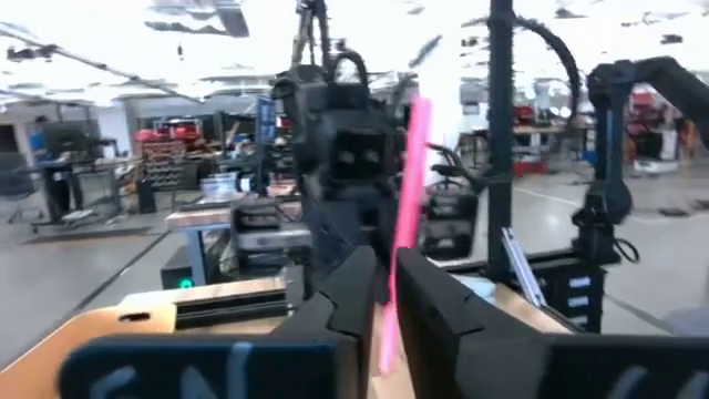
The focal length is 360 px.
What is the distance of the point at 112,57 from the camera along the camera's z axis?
14.594 ft

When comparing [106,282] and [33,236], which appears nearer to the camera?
[106,282]

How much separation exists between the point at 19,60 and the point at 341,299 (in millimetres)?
6069

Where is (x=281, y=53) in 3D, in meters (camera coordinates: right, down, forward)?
(-1.032, -2.049, 4.927)

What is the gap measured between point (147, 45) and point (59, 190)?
85.08 inches

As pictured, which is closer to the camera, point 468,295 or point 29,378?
point 468,295

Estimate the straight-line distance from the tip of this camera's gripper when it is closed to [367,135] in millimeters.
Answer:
165

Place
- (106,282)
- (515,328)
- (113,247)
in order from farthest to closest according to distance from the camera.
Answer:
(113,247) > (106,282) > (515,328)

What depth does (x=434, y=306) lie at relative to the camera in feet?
0.225

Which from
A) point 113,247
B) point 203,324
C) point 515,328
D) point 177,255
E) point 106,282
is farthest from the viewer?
point 113,247

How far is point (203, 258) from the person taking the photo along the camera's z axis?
1.619 meters

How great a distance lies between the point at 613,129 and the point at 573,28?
5.161m

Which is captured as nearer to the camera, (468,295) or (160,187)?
(468,295)

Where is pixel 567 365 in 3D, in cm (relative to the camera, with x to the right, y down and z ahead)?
(2.1, 1.6, 3.6)

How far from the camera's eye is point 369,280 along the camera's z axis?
81mm

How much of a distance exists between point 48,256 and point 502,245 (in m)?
4.515

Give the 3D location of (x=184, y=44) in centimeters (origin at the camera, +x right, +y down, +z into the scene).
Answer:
(-224.5, -205.2, 463.6)

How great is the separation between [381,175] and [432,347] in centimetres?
20.8

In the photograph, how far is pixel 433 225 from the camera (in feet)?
0.868

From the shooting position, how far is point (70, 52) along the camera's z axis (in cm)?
434.8

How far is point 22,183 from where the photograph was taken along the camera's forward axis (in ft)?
15.159

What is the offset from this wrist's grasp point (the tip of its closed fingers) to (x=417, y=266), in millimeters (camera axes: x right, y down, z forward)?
(5, -3, -20)

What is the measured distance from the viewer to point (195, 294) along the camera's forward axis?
28.43 inches

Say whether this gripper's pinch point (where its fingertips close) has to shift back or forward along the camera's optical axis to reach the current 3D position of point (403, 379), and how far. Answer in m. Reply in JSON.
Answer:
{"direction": "forward", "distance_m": 0.352}

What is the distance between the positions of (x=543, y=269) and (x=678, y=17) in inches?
228.83

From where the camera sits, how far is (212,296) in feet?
2.299

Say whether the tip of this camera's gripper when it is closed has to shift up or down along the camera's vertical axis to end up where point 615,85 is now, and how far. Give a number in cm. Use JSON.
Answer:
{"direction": "up", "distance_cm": 23.3}
